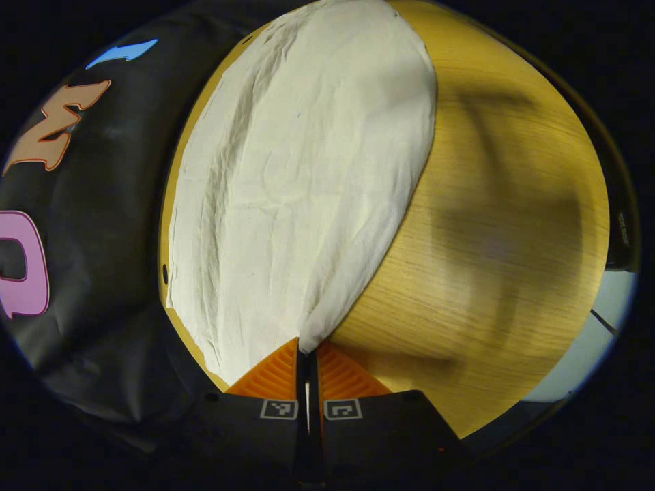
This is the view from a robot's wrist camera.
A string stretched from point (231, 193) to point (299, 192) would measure 3.7 inches.
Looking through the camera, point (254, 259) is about 6.7 inches away.
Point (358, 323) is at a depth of 4.8 inches.
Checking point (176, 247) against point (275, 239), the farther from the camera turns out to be point (176, 247).
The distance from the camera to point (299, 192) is 5.7 inches.
